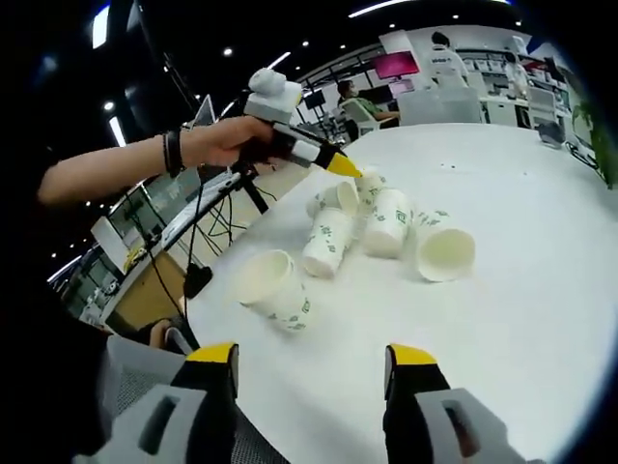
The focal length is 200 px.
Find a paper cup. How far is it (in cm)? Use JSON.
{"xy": [286, 306], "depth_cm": 19.9}
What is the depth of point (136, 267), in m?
1.337
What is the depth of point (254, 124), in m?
0.223
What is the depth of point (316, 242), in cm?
27.5
